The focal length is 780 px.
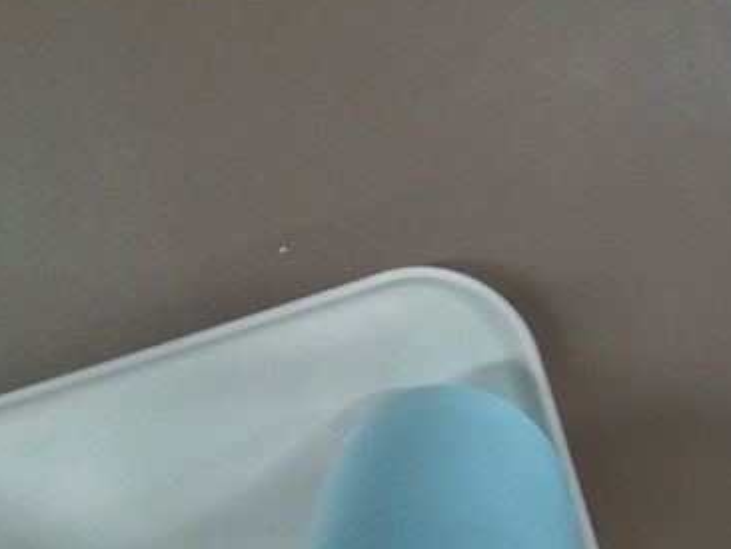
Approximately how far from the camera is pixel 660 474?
223 mm

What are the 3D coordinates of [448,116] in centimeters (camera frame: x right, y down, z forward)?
(2.4, -4.4, 22.2)

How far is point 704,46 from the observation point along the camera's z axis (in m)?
0.210

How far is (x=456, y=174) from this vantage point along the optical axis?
0.733 feet

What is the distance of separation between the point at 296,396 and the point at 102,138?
0.092 meters

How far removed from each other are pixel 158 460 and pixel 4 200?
0.289 ft

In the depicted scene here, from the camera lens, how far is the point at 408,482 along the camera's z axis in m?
0.158

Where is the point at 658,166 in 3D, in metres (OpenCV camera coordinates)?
(0.083, -0.031, 0.215)

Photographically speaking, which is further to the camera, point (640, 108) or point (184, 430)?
point (184, 430)

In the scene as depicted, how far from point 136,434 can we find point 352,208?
9.6 cm

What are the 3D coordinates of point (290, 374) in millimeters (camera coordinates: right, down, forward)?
(-22, 30, 235)

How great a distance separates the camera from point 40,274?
0.244 meters

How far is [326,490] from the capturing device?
0.188m

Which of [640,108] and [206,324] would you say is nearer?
[640,108]

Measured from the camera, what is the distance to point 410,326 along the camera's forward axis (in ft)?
0.748

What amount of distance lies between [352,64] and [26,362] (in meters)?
0.132

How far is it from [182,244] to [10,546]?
0.112 metres

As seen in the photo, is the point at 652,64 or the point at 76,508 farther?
the point at 76,508

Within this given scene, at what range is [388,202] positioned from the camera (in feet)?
0.745

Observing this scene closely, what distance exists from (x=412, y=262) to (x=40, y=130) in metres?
0.113

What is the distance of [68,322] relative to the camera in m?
0.245
